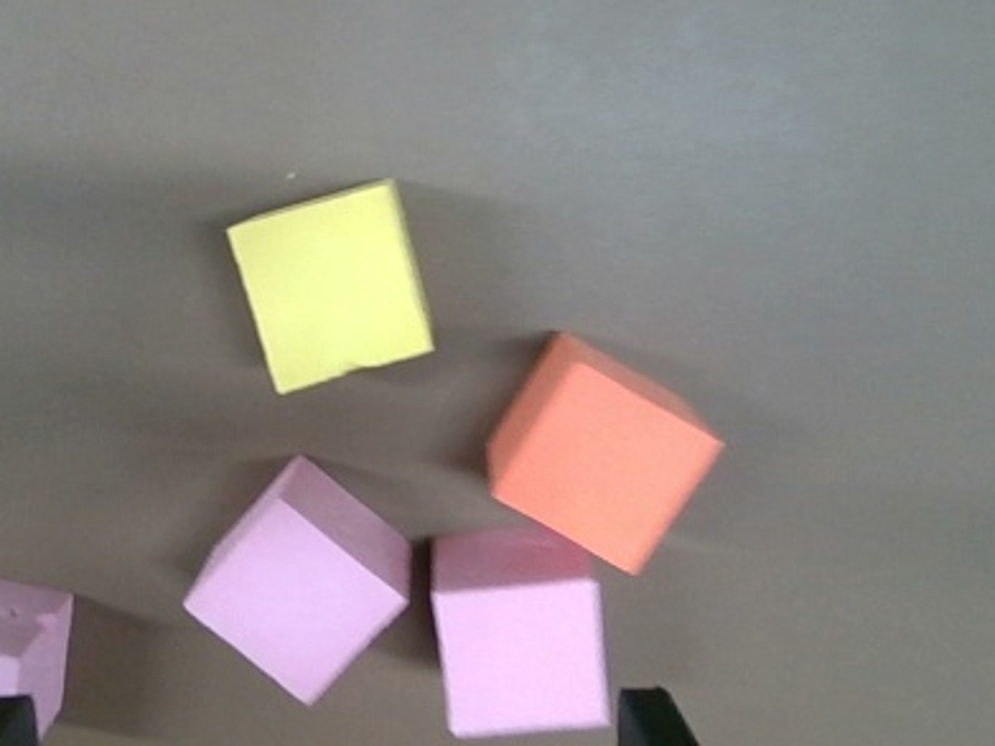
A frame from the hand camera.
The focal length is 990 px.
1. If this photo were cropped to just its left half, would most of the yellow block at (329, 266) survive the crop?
yes
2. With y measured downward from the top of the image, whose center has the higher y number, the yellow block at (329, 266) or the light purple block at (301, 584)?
the light purple block
